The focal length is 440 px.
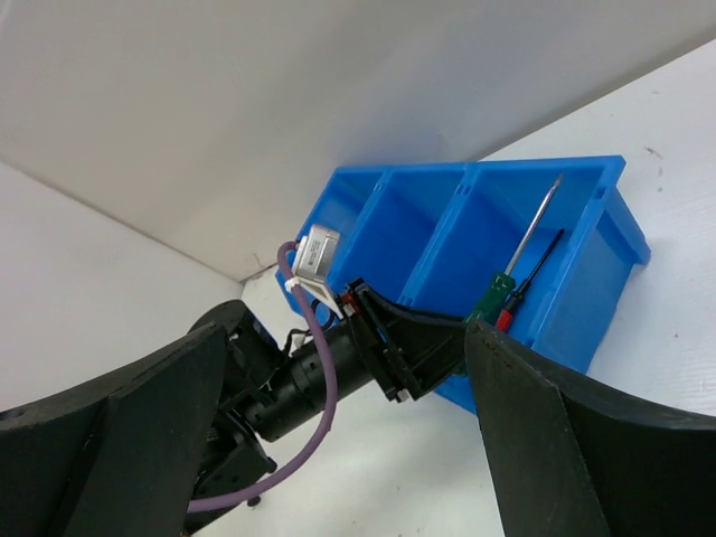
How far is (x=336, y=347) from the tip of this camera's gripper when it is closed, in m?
0.203

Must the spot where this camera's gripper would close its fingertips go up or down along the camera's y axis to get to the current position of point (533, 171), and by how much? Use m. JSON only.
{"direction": "up", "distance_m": 0.112}

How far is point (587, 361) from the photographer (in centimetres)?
38.7

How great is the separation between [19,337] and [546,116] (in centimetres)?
87.2

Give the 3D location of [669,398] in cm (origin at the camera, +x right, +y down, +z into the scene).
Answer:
(24.1, 9.9, 34.0)

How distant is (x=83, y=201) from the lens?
857mm

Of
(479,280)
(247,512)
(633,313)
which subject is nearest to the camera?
(633,313)

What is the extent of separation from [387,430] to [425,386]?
0.677 feet

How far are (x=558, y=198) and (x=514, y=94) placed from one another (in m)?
0.201

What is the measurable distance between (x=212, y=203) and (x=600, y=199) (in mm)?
674

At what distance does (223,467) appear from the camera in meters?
0.318

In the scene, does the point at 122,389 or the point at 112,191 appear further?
the point at 112,191

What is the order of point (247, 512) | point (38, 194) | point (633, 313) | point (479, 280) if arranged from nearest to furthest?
point (633, 313) → point (479, 280) → point (247, 512) → point (38, 194)

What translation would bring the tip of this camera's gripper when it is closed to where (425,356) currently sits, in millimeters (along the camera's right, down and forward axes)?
(57, 47, 200)

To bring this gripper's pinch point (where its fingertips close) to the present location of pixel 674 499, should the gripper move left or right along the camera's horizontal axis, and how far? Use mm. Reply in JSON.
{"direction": "right", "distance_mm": 44}

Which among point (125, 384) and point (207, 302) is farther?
point (207, 302)

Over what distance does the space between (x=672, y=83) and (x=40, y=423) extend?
60.2 centimetres

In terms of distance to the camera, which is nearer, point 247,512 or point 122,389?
point 122,389

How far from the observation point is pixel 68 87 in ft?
2.105

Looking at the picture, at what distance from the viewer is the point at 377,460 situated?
20.38 inches

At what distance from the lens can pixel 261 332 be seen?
331 mm

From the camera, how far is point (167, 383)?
0.335ft

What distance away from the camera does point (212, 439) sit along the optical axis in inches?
12.73

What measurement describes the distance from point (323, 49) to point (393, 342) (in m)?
0.392

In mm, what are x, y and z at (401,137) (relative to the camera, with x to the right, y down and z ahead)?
(59, -195, 638)

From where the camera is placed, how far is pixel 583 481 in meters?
0.069

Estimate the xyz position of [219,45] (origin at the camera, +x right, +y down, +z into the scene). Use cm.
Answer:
(-17.7, -28.7, 55.5)
